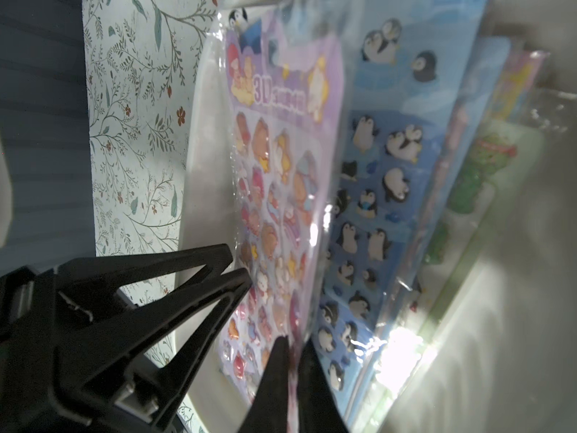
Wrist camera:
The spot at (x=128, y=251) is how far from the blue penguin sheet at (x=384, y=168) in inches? Around 16.5 inches, point to point.
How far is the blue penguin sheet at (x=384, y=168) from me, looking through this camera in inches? It's about 3.6 inches away.
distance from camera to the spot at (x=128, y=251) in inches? I'd say 15.4 inches.
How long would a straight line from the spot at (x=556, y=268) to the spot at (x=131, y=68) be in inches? Best guess: 16.0 inches.
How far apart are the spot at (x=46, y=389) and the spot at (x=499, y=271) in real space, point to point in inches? About 6.9 inches, straight-line.
